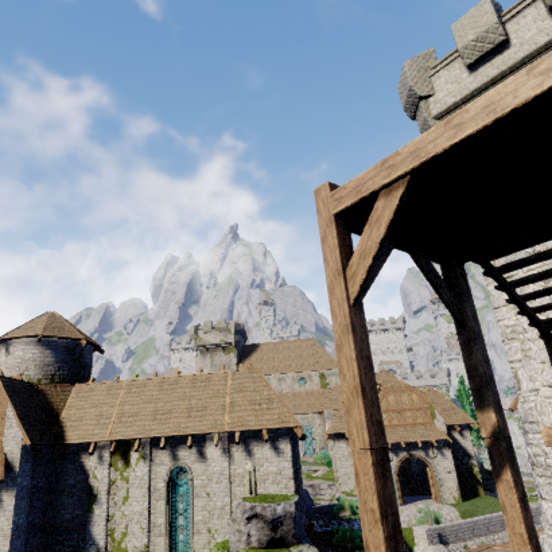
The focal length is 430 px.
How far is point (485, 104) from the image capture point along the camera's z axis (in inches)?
166

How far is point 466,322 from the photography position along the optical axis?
7.02 m

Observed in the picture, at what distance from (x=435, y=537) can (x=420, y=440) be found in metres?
11.4

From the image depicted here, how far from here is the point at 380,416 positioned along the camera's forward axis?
15.7 ft

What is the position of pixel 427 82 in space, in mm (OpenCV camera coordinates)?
(5588, -7209, 16567)

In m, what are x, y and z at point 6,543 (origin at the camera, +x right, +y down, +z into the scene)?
(-11.23, 11.09, 17.08)

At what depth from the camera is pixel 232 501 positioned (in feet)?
65.2

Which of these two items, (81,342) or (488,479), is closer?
(81,342)

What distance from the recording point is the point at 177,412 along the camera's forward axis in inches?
852

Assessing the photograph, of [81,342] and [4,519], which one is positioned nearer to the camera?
[4,519]

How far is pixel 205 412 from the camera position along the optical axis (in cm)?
2146

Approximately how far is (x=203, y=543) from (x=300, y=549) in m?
5.24

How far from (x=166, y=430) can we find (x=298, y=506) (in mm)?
7357

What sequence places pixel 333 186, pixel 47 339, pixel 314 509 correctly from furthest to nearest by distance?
pixel 314 509 → pixel 47 339 → pixel 333 186

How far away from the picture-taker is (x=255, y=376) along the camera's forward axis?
909 inches

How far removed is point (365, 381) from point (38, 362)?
23915mm

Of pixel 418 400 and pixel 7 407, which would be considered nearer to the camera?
pixel 7 407

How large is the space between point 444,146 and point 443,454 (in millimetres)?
37569

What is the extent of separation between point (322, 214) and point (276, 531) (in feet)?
50.3

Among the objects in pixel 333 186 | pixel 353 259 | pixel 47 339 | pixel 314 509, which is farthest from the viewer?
pixel 314 509

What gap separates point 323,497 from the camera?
42.2 metres

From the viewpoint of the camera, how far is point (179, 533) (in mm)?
19782

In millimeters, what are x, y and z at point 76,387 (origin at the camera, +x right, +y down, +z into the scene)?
(-11430, 6330, 23736)
